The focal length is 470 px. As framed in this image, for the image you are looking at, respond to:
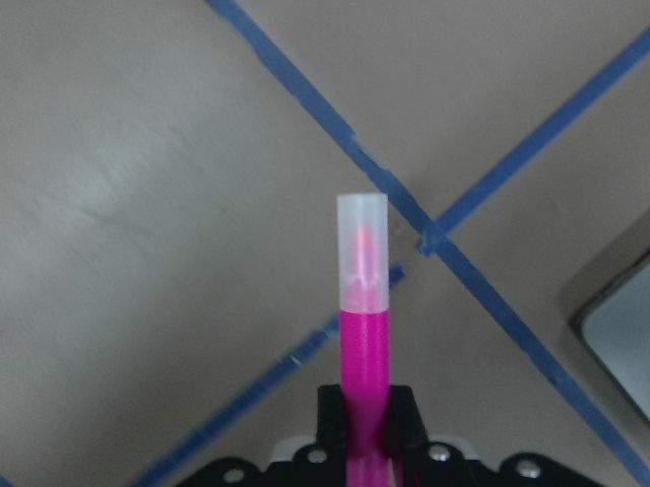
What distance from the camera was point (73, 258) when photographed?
219 millimetres

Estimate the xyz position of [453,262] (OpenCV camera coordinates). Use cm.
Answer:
(6.2, 0.8, 23.2)

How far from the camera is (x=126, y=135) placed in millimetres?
214

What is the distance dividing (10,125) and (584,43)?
26.8 cm

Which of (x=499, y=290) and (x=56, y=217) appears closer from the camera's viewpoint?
(x=56, y=217)

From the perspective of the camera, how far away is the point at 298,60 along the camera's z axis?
0.706 ft

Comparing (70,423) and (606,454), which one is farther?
(606,454)

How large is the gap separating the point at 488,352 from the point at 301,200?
122 millimetres

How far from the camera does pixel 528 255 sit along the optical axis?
23.5cm

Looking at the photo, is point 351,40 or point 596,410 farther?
point 596,410

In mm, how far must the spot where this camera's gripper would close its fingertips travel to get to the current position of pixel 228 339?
92

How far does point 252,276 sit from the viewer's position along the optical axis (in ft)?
0.74

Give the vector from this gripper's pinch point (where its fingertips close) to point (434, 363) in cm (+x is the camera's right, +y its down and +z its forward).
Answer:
(4.1, 0.2, 7.8)

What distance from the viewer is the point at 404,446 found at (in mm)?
116

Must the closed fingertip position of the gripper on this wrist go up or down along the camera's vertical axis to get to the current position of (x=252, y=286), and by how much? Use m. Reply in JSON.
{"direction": "up", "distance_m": 0.038}

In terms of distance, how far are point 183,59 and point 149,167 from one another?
0.168 feet

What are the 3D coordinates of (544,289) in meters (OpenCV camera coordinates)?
(0.110, 0.022, 0.238)

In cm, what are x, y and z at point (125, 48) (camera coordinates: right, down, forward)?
(-9.0, -8.8, 20.9)

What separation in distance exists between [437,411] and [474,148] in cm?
13.3

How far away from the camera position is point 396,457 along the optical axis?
11.2 cm

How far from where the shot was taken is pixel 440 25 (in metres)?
0.22

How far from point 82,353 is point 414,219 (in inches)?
6.75

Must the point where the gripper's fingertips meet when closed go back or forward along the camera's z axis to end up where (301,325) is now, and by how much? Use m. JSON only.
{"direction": "forward", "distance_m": 0.070}

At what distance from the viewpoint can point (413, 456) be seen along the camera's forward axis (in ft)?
0.37

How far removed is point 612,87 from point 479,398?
16.7cm
